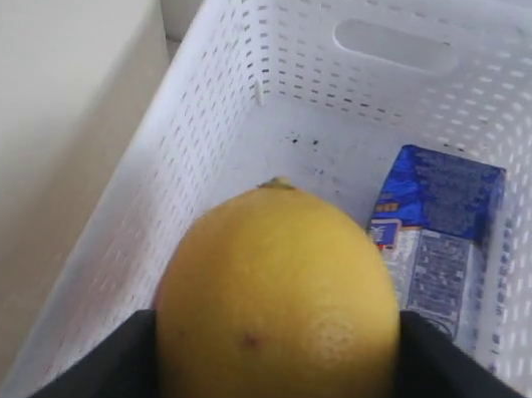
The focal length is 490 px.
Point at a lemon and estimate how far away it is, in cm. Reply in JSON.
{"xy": [278, 331], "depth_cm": 9.2}
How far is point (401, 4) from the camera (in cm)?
19.8
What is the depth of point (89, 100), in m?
0.184
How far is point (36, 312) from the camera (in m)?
0.208
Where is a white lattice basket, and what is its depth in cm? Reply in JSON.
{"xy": [302, 83], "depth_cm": 25.0}
